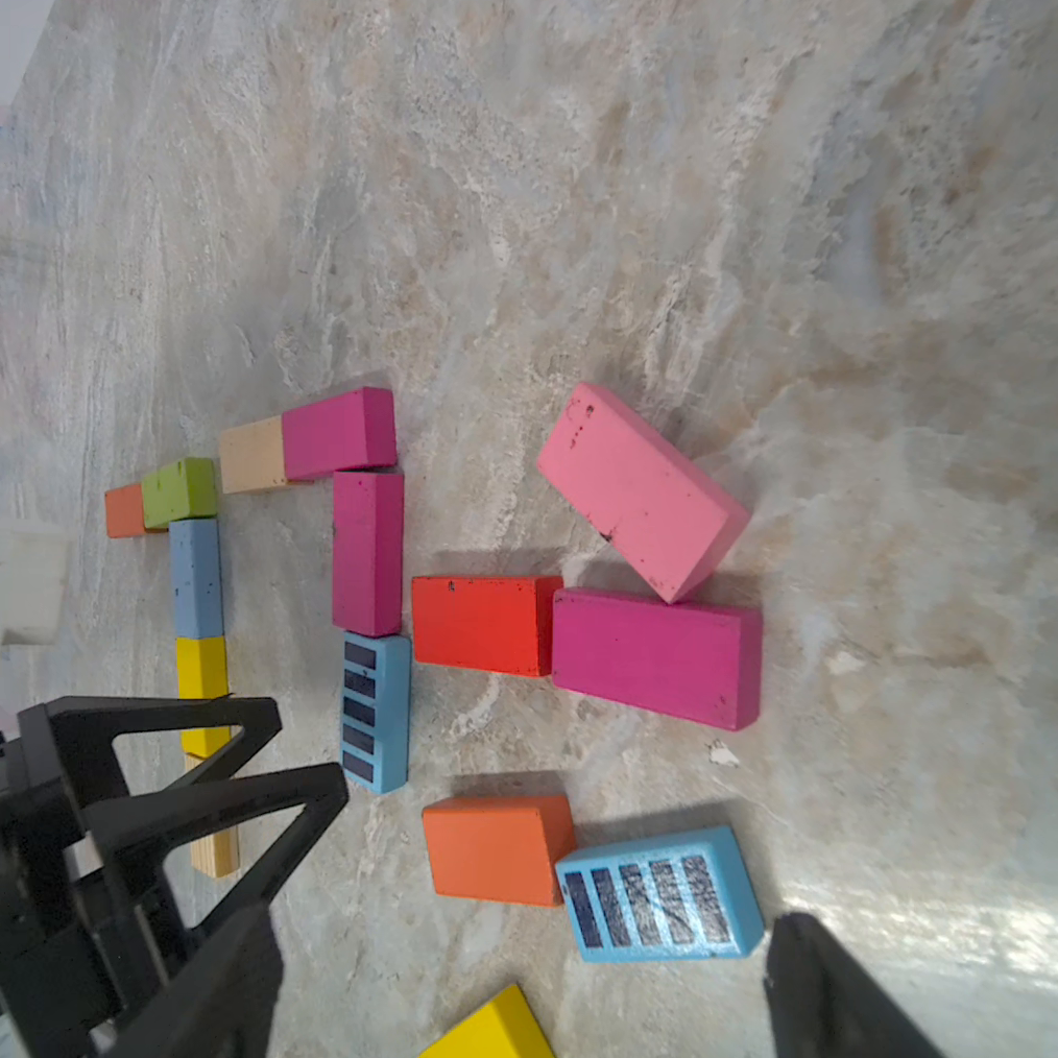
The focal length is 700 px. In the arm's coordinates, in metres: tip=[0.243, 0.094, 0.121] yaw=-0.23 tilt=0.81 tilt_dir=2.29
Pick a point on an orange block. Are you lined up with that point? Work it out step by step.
Orange block: pixel (498, 841)
Spot straight below the gripper: (826, 752)
Error right in the image ≈ -0.103 m
Error up in the image ≈ -0.046 m
Image right, in the arm's axes = (cos(yaw), sin(yaw)) = (cos(-0.23), sin(-0.23)) = (0.974, -0.228)
Image up, in the arm's axes = (-sin(yaw), cos(yaw)) = (0.228, 0.974)
Move = error right · image right + error up · image up = -0.103 · (0.974, -0.228) + (-0.046) · (0.228, 0.974) = (-0.111, -0.021) m
Target = tip + move = (0.243, 0.094) + (-0.111, -0.021) = (0.132, 0.073) m
Length of the move = √((-0.111)² + (-0.021)²) = 0.113 m
Lined up (within 0.02 m)? 0.113 ≥ 0.02, so no
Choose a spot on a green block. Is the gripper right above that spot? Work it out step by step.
Green block: pixel (177, 493)
Spot straight below the gripper: (826, 752)
Error right in the image ≈ -0.341 m
Error up in the image ≈ 0.071 m
Image right, in the arm's axes = (cos(yaw), sin(yaw)) = (cos(-0.23), sin(-0.23)) = (0.974, -0.228)
Image up, in the arm's axes = (-sin(yaw), cos(yaw)) = (0.228, 0.974)
Move = error right · image right + error up · image up = -0.341 · (0.974, -0.228) + 0.071 · (0.228, 0.974) = (-0.316, 0.147) m
Target = tip + move = (0.243, 0.094) + (-0.316, 0.147) = (-0.073, 0.241) m
Length of the move = √((-0.316)² + 0.147²) = 0.349 m
Lined up (within 0.02 m)? 0.349 ≥ 0.02, so no
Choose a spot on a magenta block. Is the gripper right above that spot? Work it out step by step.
Magenta block: pixel (665, 658)
Spot straight below the gripper: (826, 752)
Error right in the image ≈ -0.039 m
Error up in the image ≈ 0.021 m
Image right, in the arm's axes = (cos(yaw), sin(yaw)) = (cos(-0.23), sin(-0.23)) = (0.974, -0.228)
Image up, in the arm's axes = (-sin(yaw), cos(yaw)) = (0.228, 0.974)
Move = error right · image right + error up · image up = -0.039 · (0.974, -0.228) + 0.021 · (0.228, 0.974) = (-0.033, 0.029) m
Target = tip + move = (0.243, 0.094) + (-0.033, 0.029) = (0.210, 0.123) m
Length of the move = √((-0.033)² + 0.029²) = 0.044 m
Lined up (within 0.02 m)? 0.044 ≥ 0.02, so no
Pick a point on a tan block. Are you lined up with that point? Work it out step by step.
Tan block: pixel (247, 445)
Spot straight below the gripper: (826, 752)
Error right in the image ≈ -0.264 m
Error up in the image ≈ 0.090 m
Image right, in the arm's axes = (cos(yaw), sin(yaw)) = (cos(-0.23), sin(-0.23)) = (0.974, -0.228)
Image up, in the arm's axes = (-sin(yaw), cos(yaw)) = (0.228, 0.974)
Move = error right · image right + error up · image up = -0.264 · (0.974, -0.228) + 0.090 · (0.228, 0.974) = (-0.237, 0.148) m
Target = tip + move = (0.243, 0.094) + (-0.237, 0.148) = (0.006, 0.242) m
Length of the move = √((-0.237)² + 0.148²) = 0.279 m
Lined up (within 0.02 m)? 0.279 ≥ 0.02, so no
